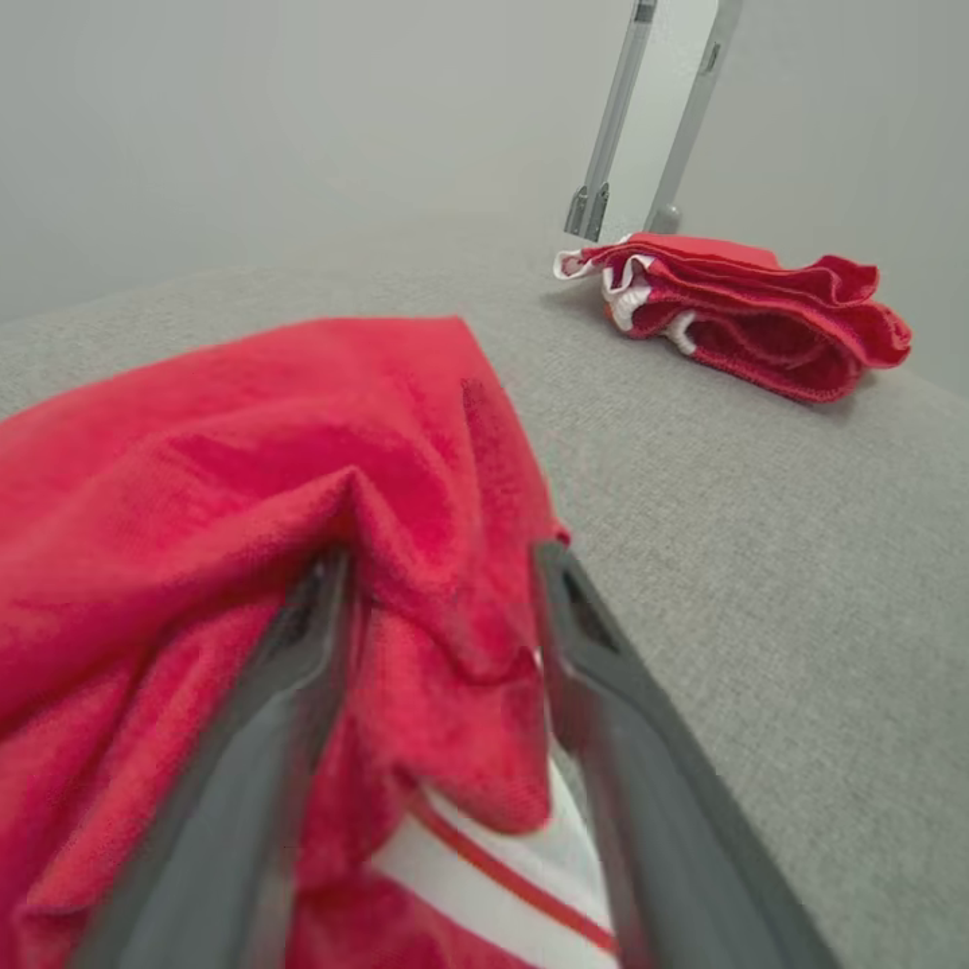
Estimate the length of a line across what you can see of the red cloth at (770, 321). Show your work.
Actual size ≈ 14.1 cm
Edges: (608, 300), (910, 340)
Size in the image = √((910 - 608)² + (340 - 300)²) = 305 px
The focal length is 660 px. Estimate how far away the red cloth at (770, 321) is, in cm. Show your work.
Depth = focal length × actual size / size in the image = 660 × 14.1 / 305 = 30.5 cm
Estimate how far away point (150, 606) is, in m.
0.084
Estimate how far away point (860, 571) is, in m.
0.231
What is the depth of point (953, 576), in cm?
24.4
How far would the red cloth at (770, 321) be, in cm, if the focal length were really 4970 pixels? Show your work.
Depth = focal length × actual size / size in the image = 4970 × 14.1 / 305 = 229.8 cm
